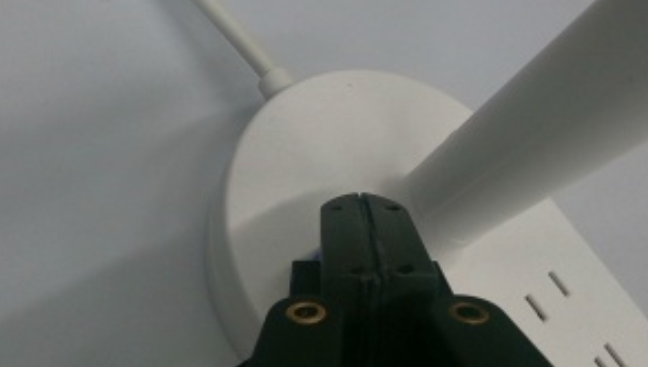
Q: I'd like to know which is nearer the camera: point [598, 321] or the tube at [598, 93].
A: The tube at [598, 93].
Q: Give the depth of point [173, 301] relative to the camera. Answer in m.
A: 0.124 m.
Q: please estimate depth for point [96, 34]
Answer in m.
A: 0.152 m.
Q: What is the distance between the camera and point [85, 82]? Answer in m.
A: 0.143 m.
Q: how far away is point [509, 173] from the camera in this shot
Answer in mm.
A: 78 mm.
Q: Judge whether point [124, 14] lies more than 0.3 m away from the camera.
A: No.
